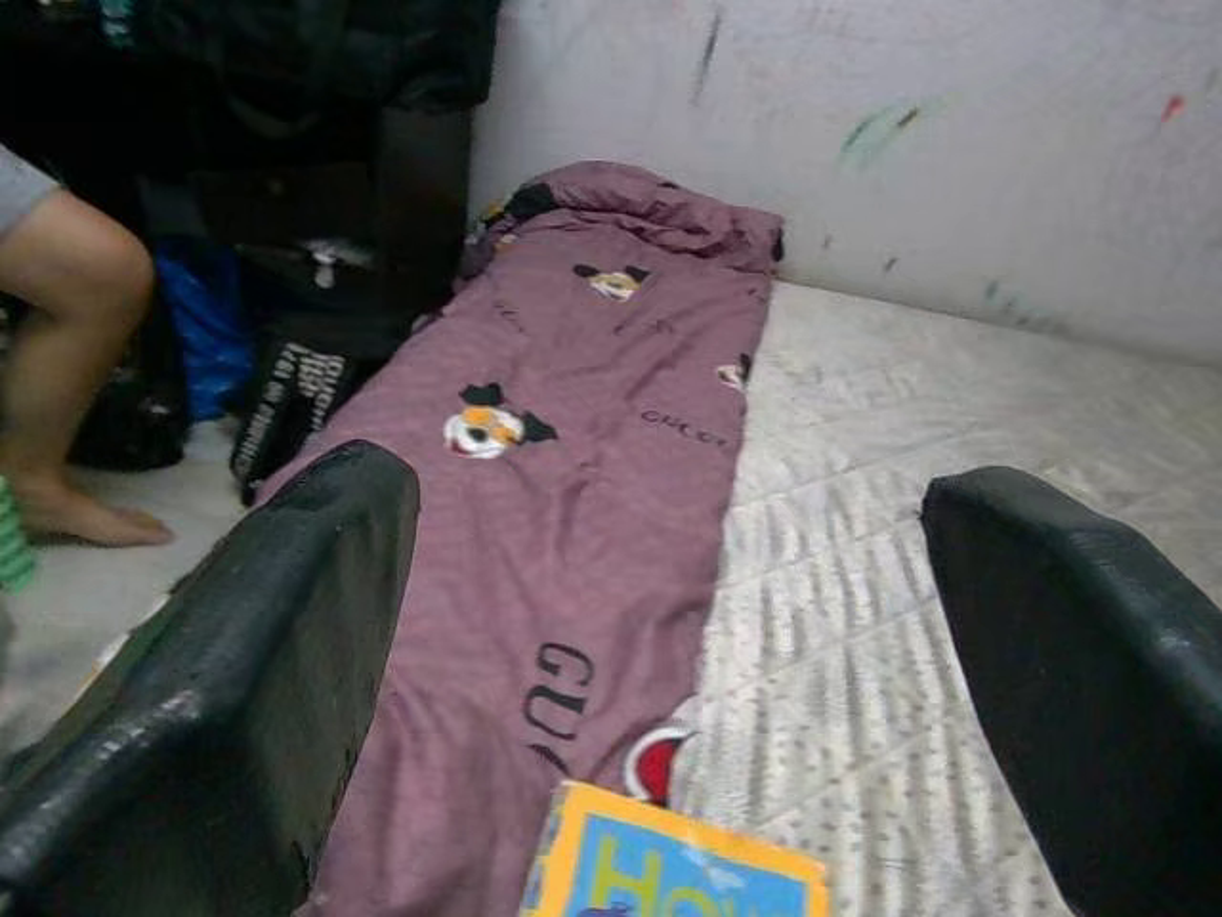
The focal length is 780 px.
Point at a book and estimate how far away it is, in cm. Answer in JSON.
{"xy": [669, 870], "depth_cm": 43.9}
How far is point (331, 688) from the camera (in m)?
0.073
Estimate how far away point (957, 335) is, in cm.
131.4
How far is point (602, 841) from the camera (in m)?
0.444
